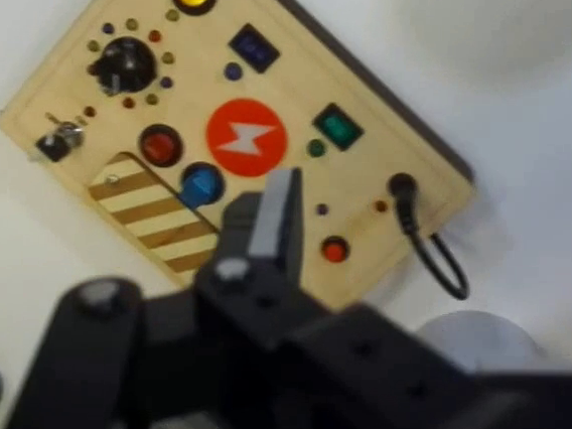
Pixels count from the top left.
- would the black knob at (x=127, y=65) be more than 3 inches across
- No.
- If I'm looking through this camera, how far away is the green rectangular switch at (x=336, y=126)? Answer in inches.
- 13.7 inches.
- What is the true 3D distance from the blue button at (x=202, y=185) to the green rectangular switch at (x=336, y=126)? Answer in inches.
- 2.9 inches.
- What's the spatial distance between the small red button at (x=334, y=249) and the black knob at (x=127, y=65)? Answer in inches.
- 5.2 inches.
